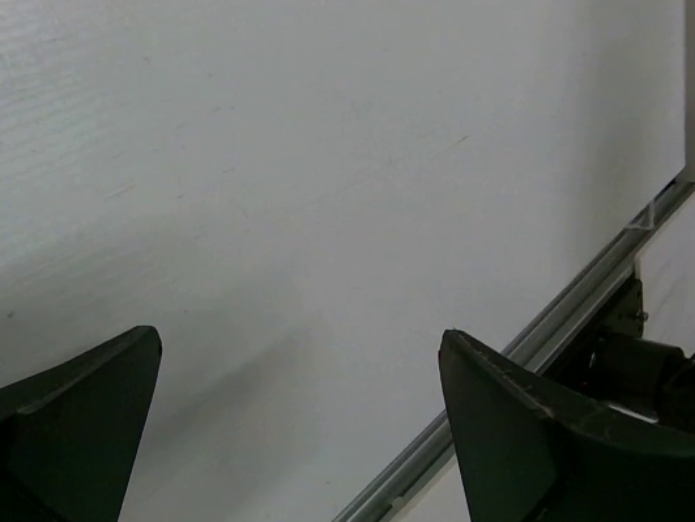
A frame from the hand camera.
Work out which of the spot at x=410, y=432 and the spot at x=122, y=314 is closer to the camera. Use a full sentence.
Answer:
Of the two, the spot at x=410, y=432 and the spot at x=122, y=314, the one nearest the camera is the spot at x=122, y=314.
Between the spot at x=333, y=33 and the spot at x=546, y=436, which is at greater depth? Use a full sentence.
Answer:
Between the spot at x=546, y=436 and the spot at x=333, y=33, the one that lies farther from the camera is the spot at x=333, y=33.
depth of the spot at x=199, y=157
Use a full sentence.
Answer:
The spot at x=199, y=157 is at a depth of 19.8 cm.
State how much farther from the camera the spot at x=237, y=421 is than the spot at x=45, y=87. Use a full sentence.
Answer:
Taking the spot at x=45, y=87 as the reference, the spot at x=237, y=421 is farther away by 6.8 cm.
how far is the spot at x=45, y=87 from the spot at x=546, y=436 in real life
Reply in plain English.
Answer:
Straight-line distance, the spot at x=546, y=436 to the spot at x=45, y=87: 17.2 cm.
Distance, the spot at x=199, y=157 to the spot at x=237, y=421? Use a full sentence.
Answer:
The distance separating the spot at x=199, y=157 and the spot at x=237, y=421 is roughly 11.7 cm.
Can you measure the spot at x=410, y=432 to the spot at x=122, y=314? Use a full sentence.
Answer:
Taking depth into account, the spot at x=410, y=432 and the spot at x=122, y=314 are 19.8 cm apart.
